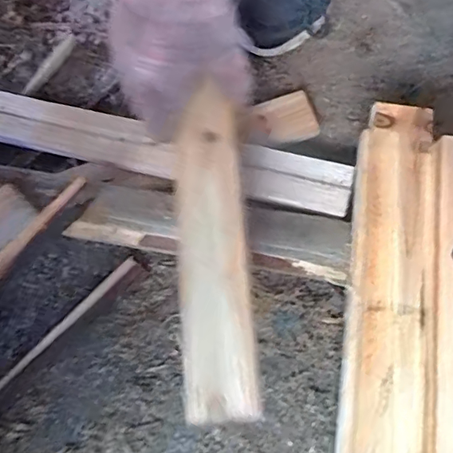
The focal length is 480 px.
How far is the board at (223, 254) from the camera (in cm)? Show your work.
Edges: (195, 91), (223, 423)
Physical span ≈ 25.6 cm
Apparent span = √((223 - 195)² + (423 - 91)²) = 333 px
Depth = focal length · physical span / apparent span = 480 · 25.6 / 333 = 36.9 cm
